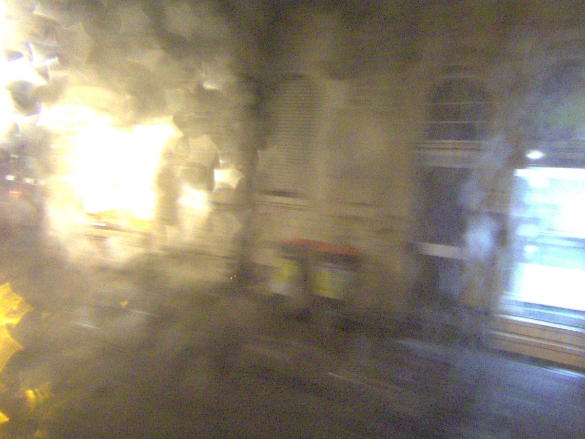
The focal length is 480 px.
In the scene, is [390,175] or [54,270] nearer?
[390,175]

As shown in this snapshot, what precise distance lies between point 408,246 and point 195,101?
475 cm

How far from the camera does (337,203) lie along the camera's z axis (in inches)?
299

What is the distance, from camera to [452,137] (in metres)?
6.90

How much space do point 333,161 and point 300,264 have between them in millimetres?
1961

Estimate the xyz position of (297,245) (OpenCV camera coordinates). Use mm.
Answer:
(69, 336, 6583)

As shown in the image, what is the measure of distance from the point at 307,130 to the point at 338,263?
288 cm

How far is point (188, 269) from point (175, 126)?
8.46 ft

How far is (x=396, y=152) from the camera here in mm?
7153

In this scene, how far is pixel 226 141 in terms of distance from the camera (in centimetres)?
886

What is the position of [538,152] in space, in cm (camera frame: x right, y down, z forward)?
(331, -88, 615)

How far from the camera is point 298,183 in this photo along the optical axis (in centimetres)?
831

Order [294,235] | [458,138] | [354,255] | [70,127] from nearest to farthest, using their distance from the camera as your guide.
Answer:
[354,255] → [458,138] → [294,235] → [70,127]

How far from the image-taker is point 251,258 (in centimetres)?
441

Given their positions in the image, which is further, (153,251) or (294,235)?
(153,251)

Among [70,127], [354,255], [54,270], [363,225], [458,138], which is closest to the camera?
[354,255]

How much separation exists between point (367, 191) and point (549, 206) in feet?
8.68

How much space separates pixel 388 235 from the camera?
23.4ft

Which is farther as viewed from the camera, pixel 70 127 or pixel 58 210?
pixel 58 210

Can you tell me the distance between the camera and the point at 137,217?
9.90 meters

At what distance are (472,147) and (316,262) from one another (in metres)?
2.73

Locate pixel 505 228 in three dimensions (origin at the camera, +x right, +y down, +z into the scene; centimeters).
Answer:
(283, 11, 608)

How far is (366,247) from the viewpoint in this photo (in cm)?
729
